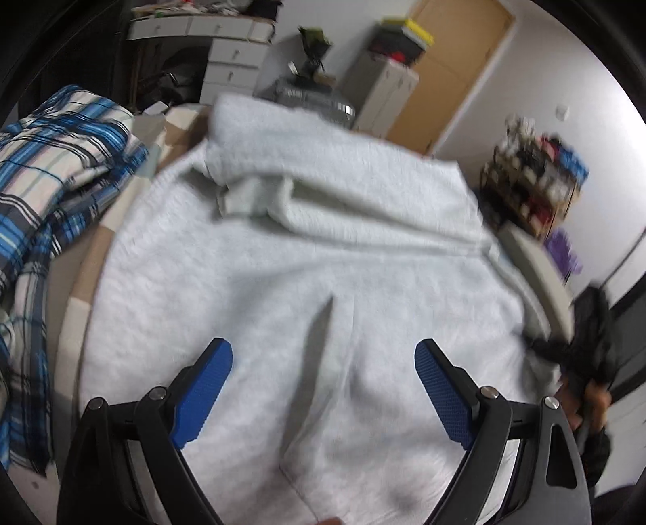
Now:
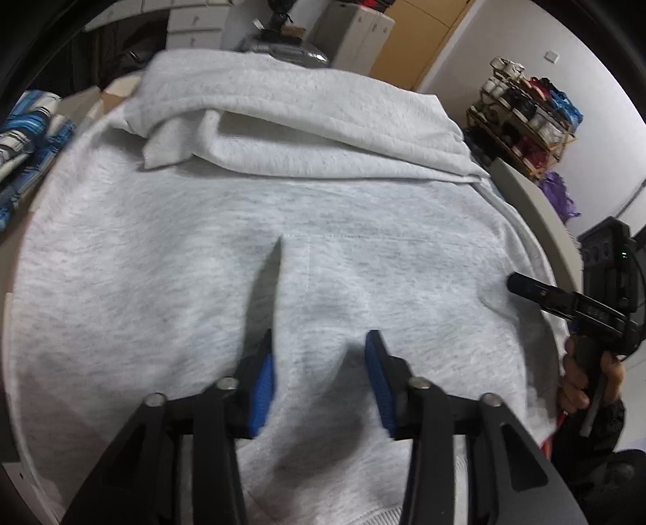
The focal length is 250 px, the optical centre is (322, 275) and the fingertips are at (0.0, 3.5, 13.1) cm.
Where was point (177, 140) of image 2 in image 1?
[253, 196]
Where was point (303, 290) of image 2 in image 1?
[348, 343]
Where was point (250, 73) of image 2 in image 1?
[314, 143]
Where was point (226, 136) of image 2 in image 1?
[295, 201]
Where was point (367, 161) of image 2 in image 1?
[401, 234]
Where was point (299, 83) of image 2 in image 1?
[352, 158]
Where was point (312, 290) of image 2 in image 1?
[354, 343]
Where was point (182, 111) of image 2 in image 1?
[263, 173]
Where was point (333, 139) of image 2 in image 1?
[377, 214]
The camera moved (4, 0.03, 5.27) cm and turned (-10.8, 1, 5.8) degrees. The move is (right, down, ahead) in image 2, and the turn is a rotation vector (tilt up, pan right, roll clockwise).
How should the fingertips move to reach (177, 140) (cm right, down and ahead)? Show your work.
Match in image 1: (253, 196)
Lens distortion: too large to triangulate
Depth ≈ 16.6 cm
Right of the camera ≈ -12.7 cm
Down from the camera ≈ -11.8 cm
From the fingertips = (right, down, depth) - fingertips = (-12.7, -11.8, 16.6) - (0.0, 3.5, 13.1) = (-12.7, -15.3, 3.5) cm
Between the fingers? no
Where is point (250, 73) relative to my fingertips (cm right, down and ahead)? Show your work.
Match in image 1: (314, 143)
Lens distortion: too large to triangulate
Depth ≈ 17.7 cm
Right of the camera ≈ -7.1 cm
Down from the camera ≈ -19.9 cm
From the fingertips = (right, down, depth) - fingertips = (-7.1, -19.9, 17.7) - (0.0, 3.5, 13.1) = (-7.1, -23.4, 4.6) cm
Between the fingers? no
